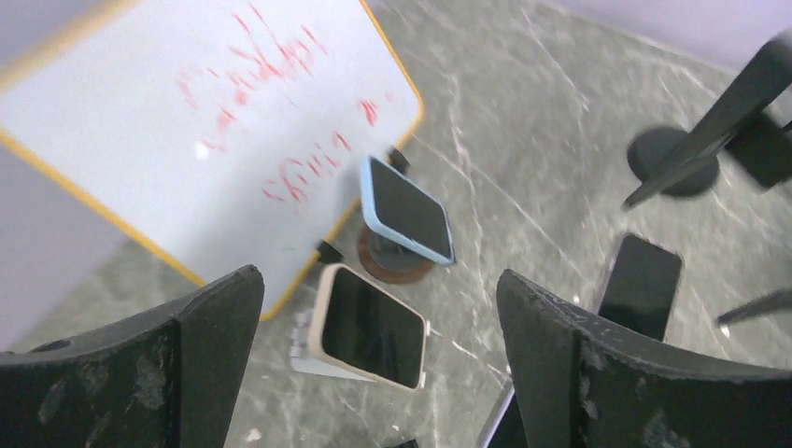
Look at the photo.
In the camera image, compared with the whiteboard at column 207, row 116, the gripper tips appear lower.
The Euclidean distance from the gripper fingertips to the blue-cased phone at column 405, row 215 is 9in.
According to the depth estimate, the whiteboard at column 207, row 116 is 14in from the camera.
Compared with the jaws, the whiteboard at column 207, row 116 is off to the left.
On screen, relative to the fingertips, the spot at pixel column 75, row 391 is lower.
